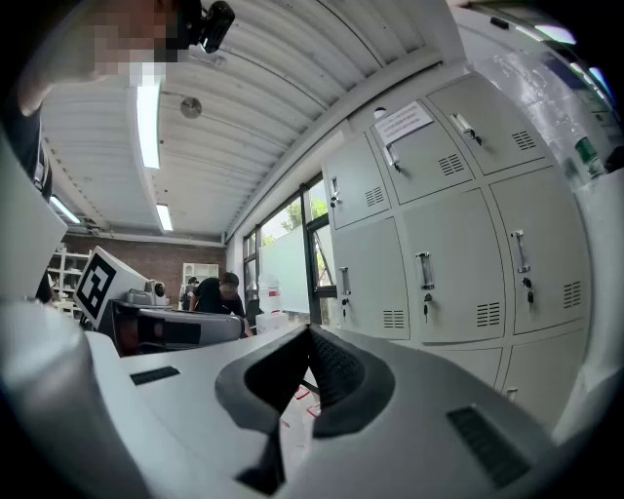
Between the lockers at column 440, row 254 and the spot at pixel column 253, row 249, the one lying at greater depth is the spot at pixel column 253, row 249.
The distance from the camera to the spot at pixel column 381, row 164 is 50 cm.
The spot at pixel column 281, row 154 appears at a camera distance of 183 cm.
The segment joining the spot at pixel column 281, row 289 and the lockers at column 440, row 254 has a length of 224 cm.
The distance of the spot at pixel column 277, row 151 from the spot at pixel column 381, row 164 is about 180 cm.
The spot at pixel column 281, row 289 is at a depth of 233 cm.
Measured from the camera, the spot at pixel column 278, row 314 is 154 cm away.
